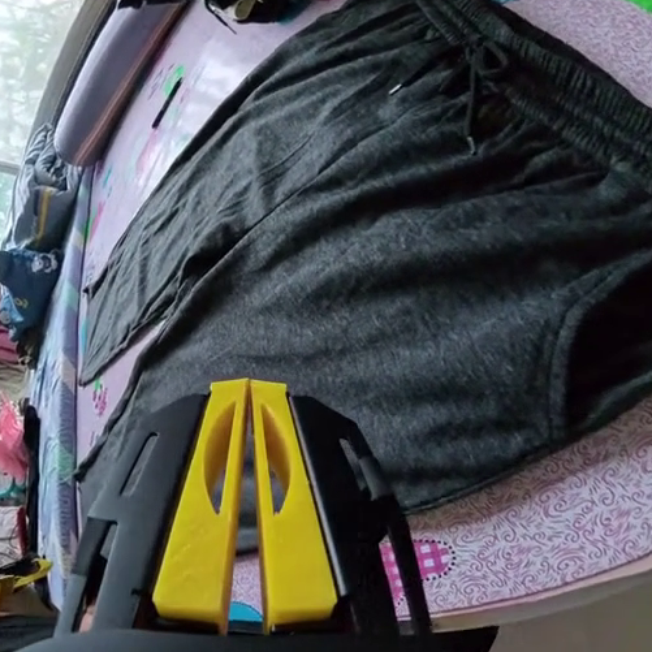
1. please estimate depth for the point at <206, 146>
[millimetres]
about 534 millimetres
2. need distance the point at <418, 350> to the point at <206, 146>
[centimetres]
about 49.3 centimetres
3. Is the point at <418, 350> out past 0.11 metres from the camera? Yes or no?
yes
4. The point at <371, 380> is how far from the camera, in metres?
about 0.243 metres
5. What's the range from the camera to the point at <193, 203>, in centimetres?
about 51.3 centimetres
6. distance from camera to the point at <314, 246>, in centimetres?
about 31.5 centimetres
